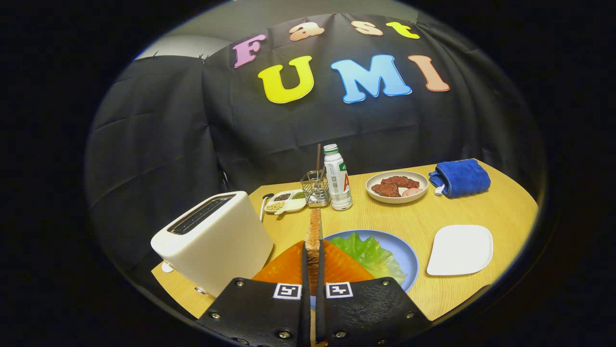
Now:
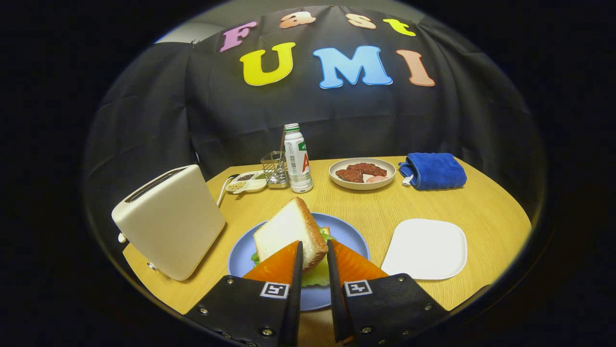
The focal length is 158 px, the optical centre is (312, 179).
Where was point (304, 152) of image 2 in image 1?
[344, 172]
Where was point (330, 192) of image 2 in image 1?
[369, 207]
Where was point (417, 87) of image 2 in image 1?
[434, 93]
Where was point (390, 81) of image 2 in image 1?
[409, 90]
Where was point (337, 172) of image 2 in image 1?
[373, 188]
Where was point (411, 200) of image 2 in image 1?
[444, 208]
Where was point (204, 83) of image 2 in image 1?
[225, 102]
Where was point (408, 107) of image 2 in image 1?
[428, 115]
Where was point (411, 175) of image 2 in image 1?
[442, 185]
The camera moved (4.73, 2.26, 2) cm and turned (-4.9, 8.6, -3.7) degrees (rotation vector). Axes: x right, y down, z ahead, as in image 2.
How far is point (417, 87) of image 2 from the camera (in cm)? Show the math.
In image 1: (434, 93)
Lens distortion: too large to triangulate
Estimated depth ≈ 56.1 cm
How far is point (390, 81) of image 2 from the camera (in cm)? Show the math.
In image 1: (409, 90)
Lens distortion: too large to triangulate
Estimated depth ≈ 57.4 cm
